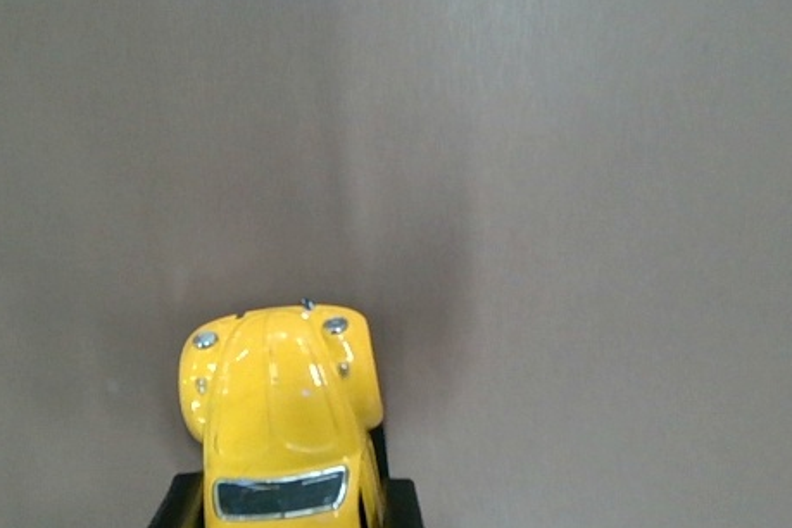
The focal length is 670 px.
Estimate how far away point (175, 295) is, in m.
0.174
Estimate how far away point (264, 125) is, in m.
0.170
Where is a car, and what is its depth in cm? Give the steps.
Pixel: (282, 502)
Endpoints: (205, 511), (380, 482)
Span in pixels = sqrt((380 - 205)^2 + (511 - 482)^2) = 177 px
Physical span: about 4.0 cm
Depth = focal length * physical span / span in pixels = 670 * 4.0 / 177 = 15.1 cm
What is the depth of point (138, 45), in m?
0.169
